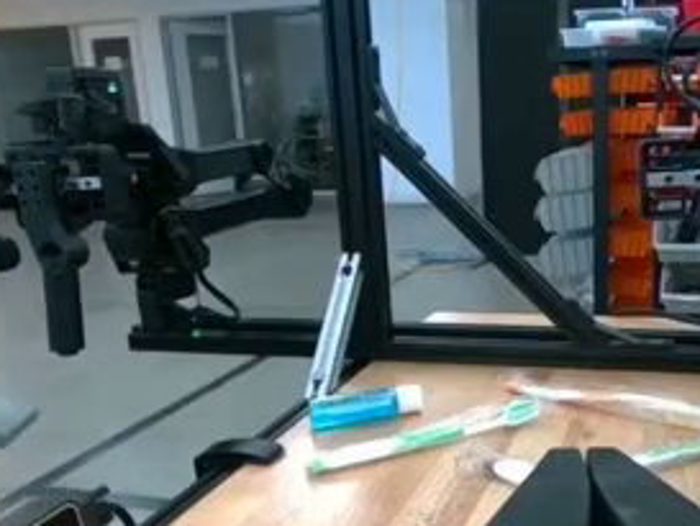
quick check: the surface at (173, 260) or the surface at (34, 452) closer to cam?
A: the surface at (34, 452)
B: the surface at (173, 260)
B: the surface at (173, 260)

What's the additional depth of the surface at (557, 198) compared with the surface at (367, 170)?
A: 2023 millimetres
B: 1387 millimetres
A: 2023 millimetres

Is the surface at (185, 288) nearer to the point the photo was taken from than the surface at (255, 506)?
A: Yes
B: No
B: No

Please determine how far apart the surface at (34, 452) and the surface at (578, 278) are.
A: 866 millimetres
B: 1272 millimetres
C: 1867 millimetres
C: 1867 millimetres

What's the distance between the surface at (173, 260) and the surface at (255, 506)?
A: 393 millimetres
B: 255 millimetres
A: 393 millimetres

